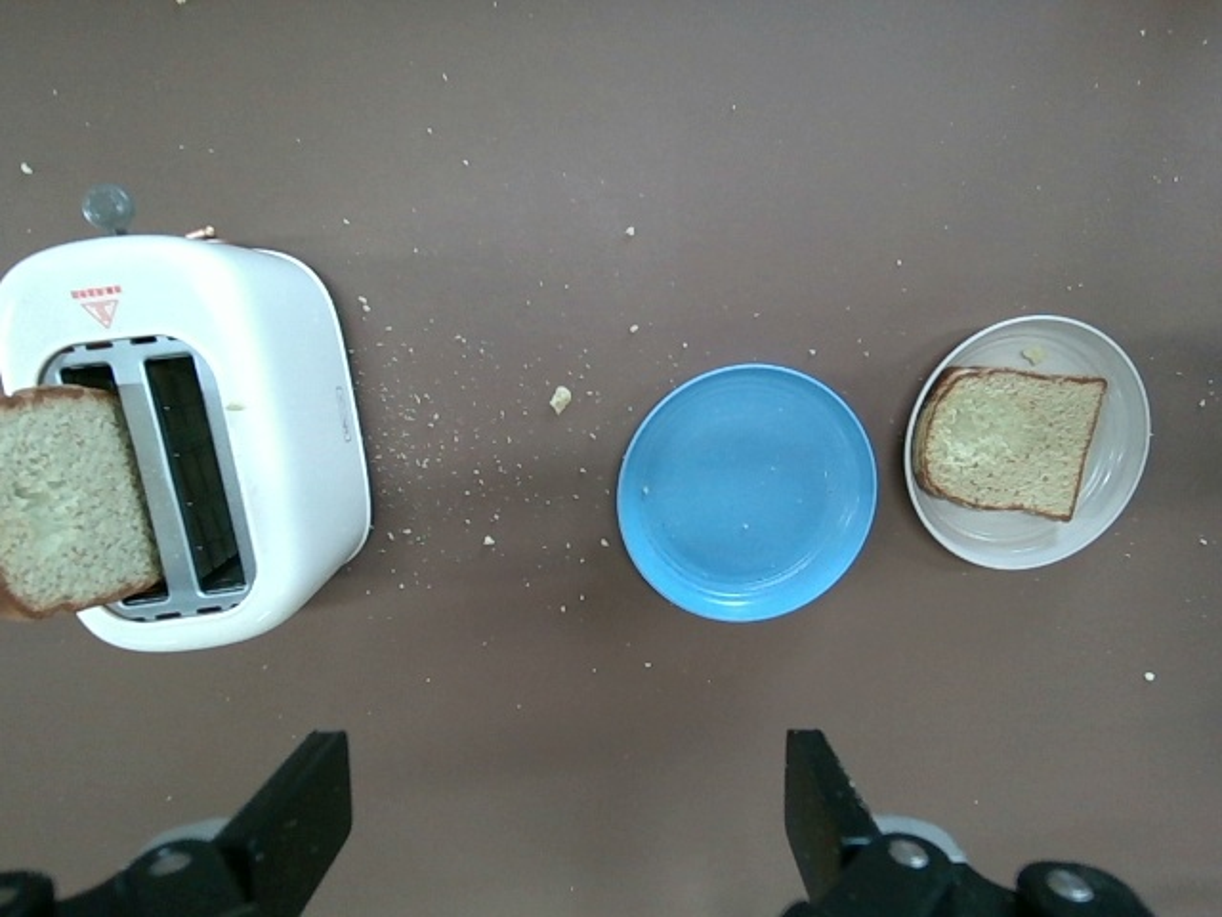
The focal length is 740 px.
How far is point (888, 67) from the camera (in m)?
0.53
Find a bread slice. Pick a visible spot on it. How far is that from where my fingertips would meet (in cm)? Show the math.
Where the fingertips would meet: pixel (571, 746), depth ≈ 16.4 cm
Bread slice: pixel (1003, 438), depth ≈ 56.4 cm
Forward = object depth − fingertip depth = 56.4 − 16.4 = 40.0 cm
Right of the fingertips ≈ 30.6 cm
Down from the fingertips ≈ -8.4 cm
Total distance = √(forward² + right² + down²) = √(40.0² + 30.6² + (-8.4)²) = 51.1 cm
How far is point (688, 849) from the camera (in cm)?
63.4
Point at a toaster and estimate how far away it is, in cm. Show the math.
Pixel: (214, 339)
Edges: (150, 236), (223, 642)
Apparent span = √((223 − 150)² + (642 − 236)²) = 413 px
Actual span ≈ 21.4 cm
Depth = focal length × actual span ÷ apparent span = 740 × 21.4 ÷ 413 = 38.3 cm
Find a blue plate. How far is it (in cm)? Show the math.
Pixel: (749, 478)
Edges: (617, 493), (875, 493)
Apparent span = 875 − 617 = 258 px
Actual span ≈ 19.7 cm
Depth = focal length × actual span ÷ apparent span = 740 × 19.7 ÷ 258 = 56.5 cm
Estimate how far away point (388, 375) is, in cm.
54.0
